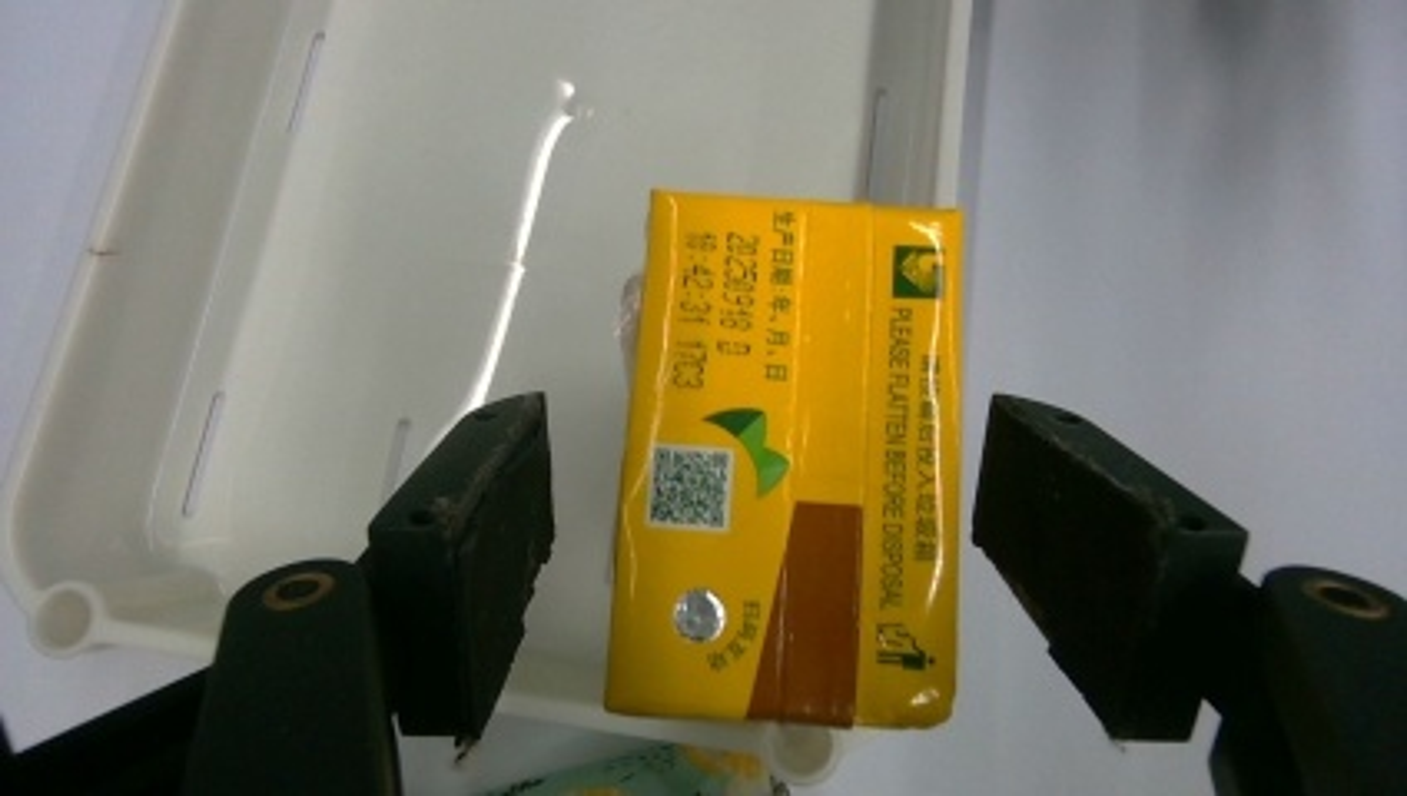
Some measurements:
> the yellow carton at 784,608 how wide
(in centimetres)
4.1 centimetres
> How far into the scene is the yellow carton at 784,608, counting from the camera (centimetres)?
8.6 centimetres
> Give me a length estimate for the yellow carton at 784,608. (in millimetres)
64 millimetres
